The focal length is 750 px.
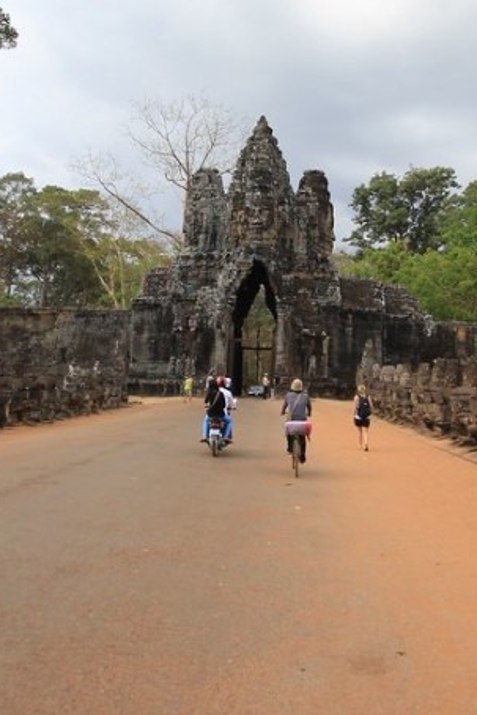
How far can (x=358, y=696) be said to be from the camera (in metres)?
3.09

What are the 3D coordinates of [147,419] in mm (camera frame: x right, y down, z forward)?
(-2300, 1510, 19379)

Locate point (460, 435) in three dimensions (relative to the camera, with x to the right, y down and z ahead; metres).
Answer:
(4.02, 1.37, 13.60)

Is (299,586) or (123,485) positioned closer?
(299,586)

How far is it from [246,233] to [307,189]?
15.3 feet

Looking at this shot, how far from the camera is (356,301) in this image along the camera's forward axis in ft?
113

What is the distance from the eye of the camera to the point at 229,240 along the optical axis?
113ft

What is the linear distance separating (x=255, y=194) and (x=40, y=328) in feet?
37.5

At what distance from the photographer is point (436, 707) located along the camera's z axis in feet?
9.87

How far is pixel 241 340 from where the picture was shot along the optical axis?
119 ft

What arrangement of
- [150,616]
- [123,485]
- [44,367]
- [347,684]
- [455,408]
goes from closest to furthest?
[347,684]
[150,616]
[123,485]
[455,408]
[44,367]

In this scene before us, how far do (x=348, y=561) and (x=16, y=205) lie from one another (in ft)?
150

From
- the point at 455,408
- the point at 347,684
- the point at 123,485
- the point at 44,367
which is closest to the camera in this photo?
the point at 347,684

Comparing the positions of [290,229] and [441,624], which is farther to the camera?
[290,229]

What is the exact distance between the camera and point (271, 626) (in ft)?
12.7

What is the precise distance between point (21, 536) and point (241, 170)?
100.0 feet

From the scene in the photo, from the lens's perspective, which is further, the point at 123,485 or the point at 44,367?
the point at 44,367

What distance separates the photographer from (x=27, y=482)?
838 centimetres

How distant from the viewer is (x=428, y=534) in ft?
20.3

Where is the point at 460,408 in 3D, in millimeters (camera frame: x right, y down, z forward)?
(3944, 870, 13297)

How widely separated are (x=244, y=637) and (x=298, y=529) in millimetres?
2592

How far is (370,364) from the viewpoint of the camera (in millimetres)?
31102

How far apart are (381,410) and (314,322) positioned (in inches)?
393
